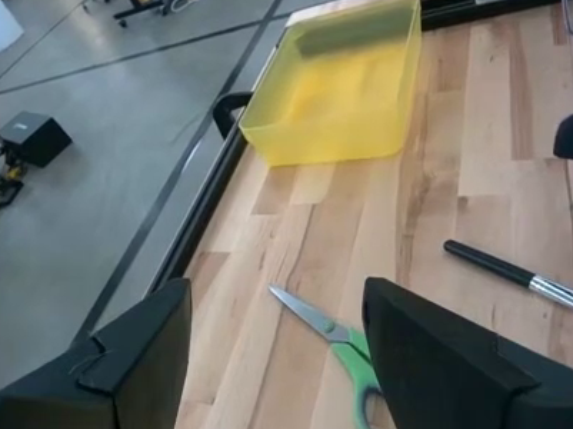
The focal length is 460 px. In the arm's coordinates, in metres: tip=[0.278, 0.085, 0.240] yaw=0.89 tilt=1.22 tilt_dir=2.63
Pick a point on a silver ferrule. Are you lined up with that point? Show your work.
Silver ferrule: at (567, 296)
Spot straight below the gripper: below the image
Error right in the image ≈ 0.131 m
Error up in the image ≈ 0.131 m
Image right, in the arm's axes = (cos(yaw), sin(yaw)) = (cos(0.89), sin(0.89)) = (0.629, 0.777)
Image up, in the arm's axes = (-sin(yaw), cos(yaw)) = (-0.777, 0.629)
Move = error right * image right + error up * image up = 0.131 * (0.629, 0.777) + 0.131 * (-0.777, 0.629) = (-0.019, 0.184) m
Goal = tip + move = (0.278, 0.085) + (-0.019, 0.184) = (0.259, 0.269) m
Length of the move = sqrt((-0.019)^2 + 0.184^2) = 0.185 m
Lined up (within 0.02 m)? 0.185 >= 0.02, so no
